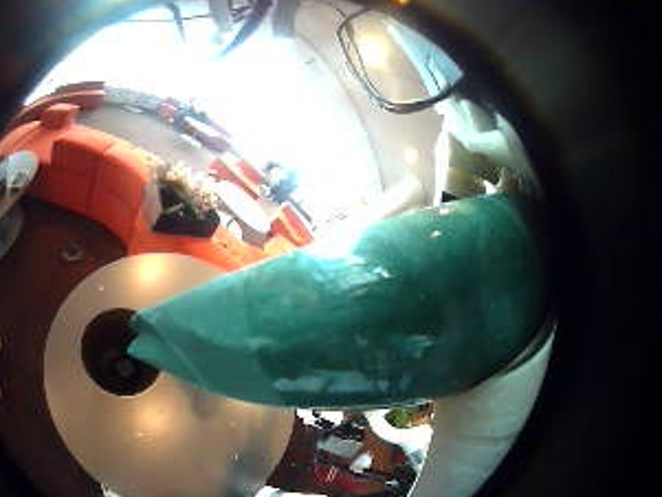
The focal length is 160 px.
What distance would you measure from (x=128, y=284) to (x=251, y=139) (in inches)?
206.51

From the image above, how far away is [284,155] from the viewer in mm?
4634

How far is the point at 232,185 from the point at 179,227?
176.6 cm

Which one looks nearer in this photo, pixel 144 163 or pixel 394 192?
pixel 144 163

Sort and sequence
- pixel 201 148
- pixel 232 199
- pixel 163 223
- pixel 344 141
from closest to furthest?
1. pixel 163 223
2. pixel 232 199
3. pixel 201 148
4. pixel 344 141

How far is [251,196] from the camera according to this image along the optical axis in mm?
3021

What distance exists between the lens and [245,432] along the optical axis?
0.824 ft

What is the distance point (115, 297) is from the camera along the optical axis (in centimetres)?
15.3

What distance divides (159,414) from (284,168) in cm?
572.6

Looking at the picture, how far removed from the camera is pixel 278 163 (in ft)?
15.797

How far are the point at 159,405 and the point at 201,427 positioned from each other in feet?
0.438

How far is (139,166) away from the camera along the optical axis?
51.8 centimetres

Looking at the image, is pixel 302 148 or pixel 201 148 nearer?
pixel 201 148

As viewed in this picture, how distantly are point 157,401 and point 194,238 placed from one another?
0.795 m

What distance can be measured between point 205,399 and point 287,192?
5.756m

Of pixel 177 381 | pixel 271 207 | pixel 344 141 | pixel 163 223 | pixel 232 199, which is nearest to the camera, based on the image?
pixel 177 381

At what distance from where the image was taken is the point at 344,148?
455.9cm

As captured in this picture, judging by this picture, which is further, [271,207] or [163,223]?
[271,207]

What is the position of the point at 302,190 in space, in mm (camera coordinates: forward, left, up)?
(5344, 826, 1910)

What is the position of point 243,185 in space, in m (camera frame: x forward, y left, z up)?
(2.787, 1.545, 1.271)

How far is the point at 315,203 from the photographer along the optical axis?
555.7 cm

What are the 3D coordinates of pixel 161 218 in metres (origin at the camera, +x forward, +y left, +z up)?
(0.448, 0.670, 0.173)

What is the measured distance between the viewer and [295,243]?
3.446 metres
